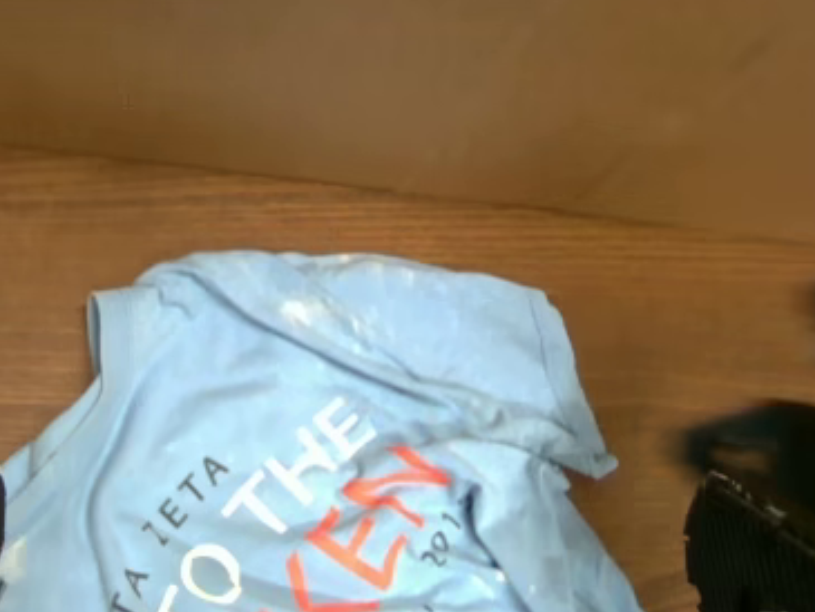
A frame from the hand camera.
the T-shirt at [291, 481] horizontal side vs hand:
Left
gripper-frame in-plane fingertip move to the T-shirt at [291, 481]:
Left 3.5 centimetres / down 23.0 centimetres
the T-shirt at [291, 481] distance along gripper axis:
23.6 centimetres
